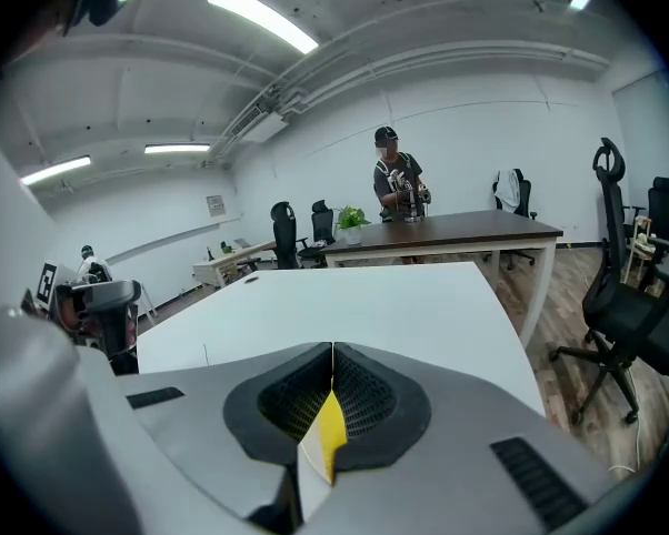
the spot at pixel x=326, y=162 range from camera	279cm.
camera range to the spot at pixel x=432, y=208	221cm.
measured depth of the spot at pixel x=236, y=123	229cm.
